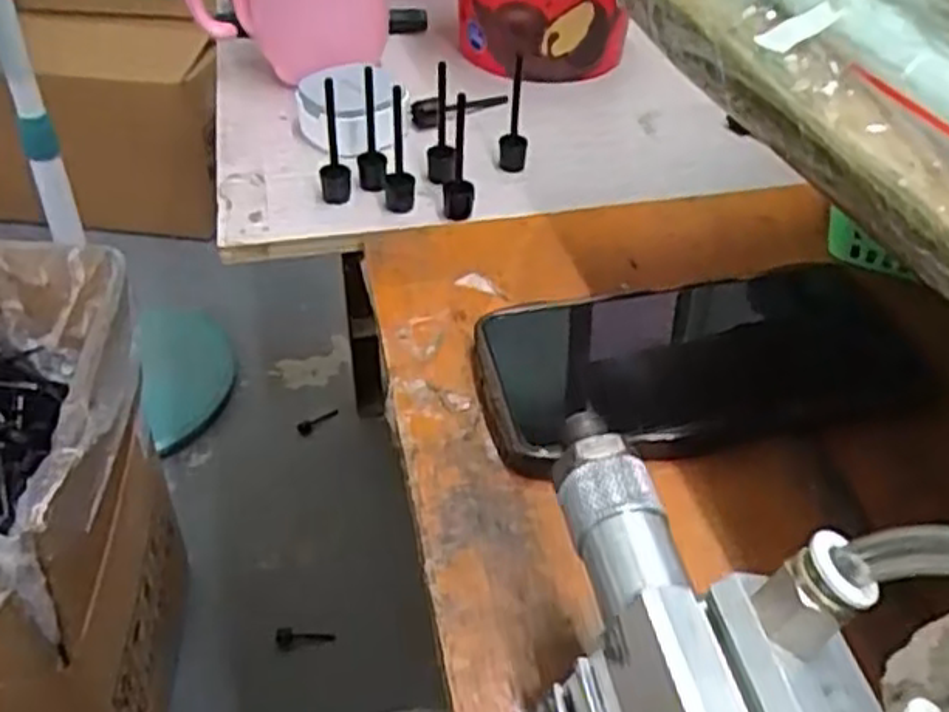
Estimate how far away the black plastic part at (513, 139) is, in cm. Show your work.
Opposite edges: (520, 54), (511, 173)
Actual span ≈ 6.1 cm
Apparent span = √((520 − 511)² + (173 − 54)²) = 119 px
Focal length ≈ 920 px
Distance = focal length × actual span ÷ apparent span = 920 × 6.1 ÷ 119 = 47.2 cm
